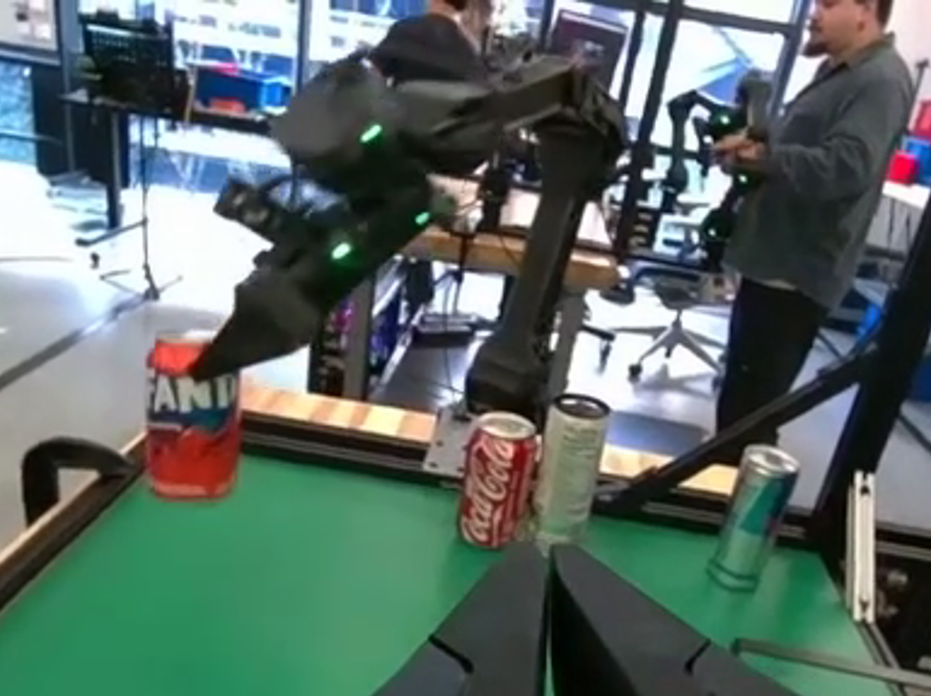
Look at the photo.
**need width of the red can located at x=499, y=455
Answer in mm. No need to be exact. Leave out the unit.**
64

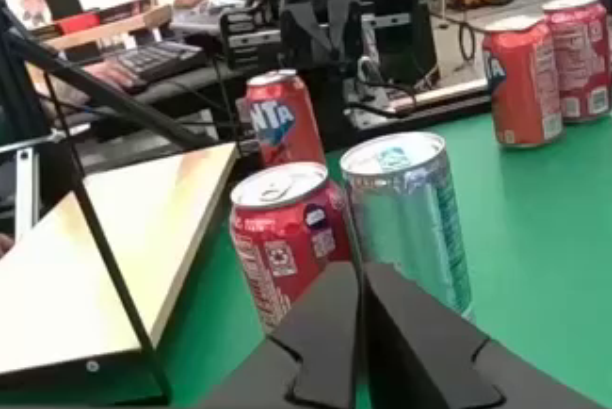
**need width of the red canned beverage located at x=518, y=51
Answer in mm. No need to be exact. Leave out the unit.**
61

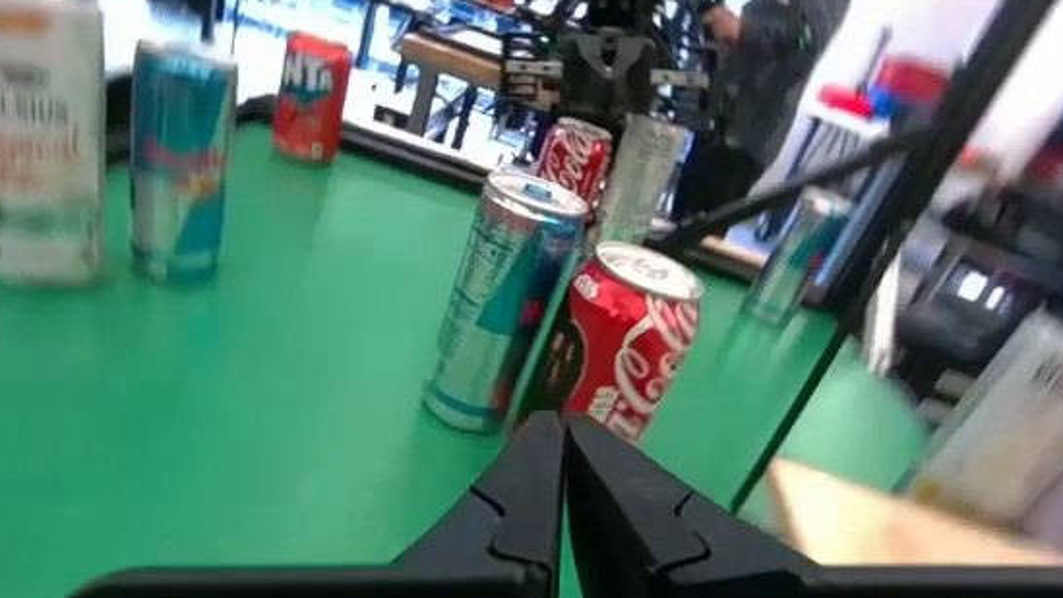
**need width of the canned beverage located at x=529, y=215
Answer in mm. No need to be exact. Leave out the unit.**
48

